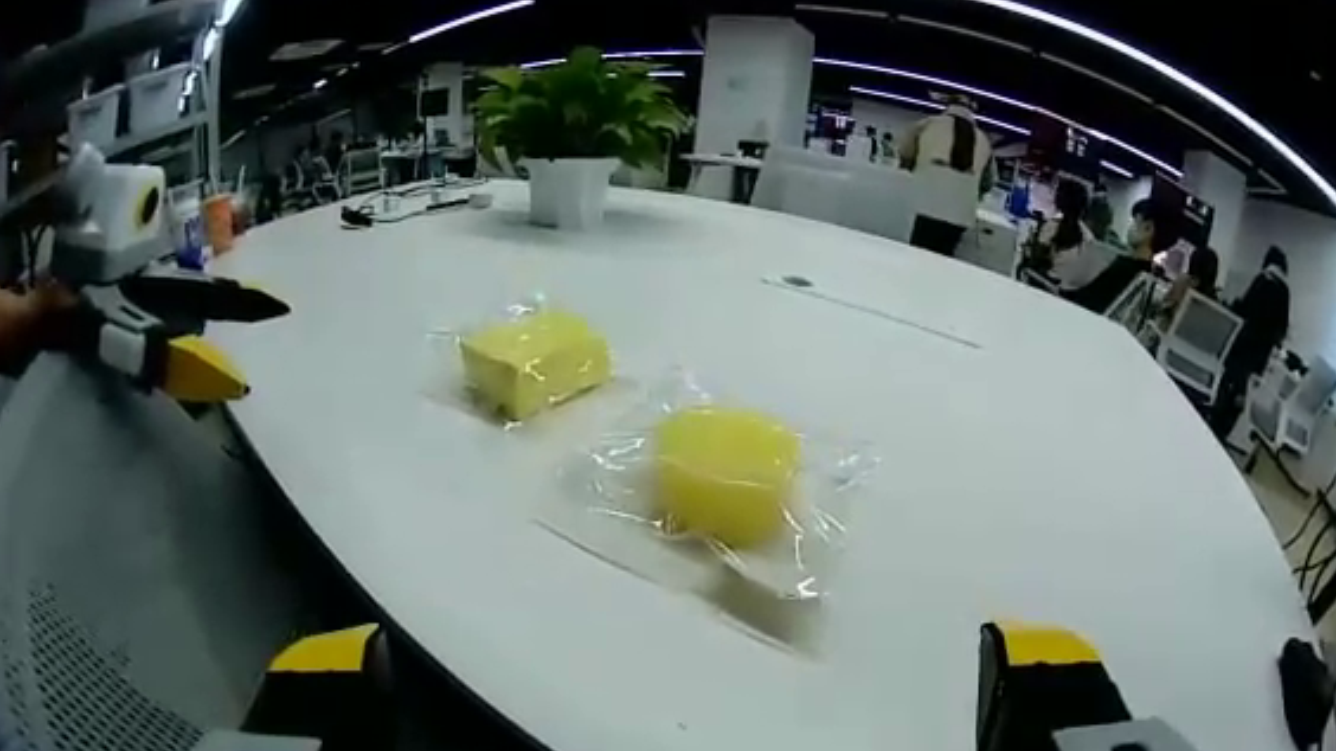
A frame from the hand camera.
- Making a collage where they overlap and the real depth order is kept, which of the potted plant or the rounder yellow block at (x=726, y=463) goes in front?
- The rounder yellow block.
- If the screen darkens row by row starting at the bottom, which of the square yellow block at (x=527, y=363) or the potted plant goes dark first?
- The square yellow block.
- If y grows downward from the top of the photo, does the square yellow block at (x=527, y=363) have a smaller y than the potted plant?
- No.
